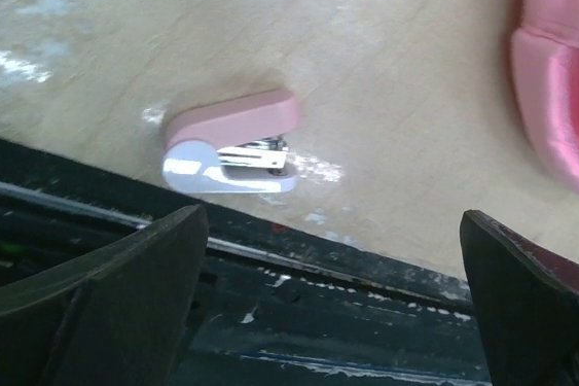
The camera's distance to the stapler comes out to 20.6cm.
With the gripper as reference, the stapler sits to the left.
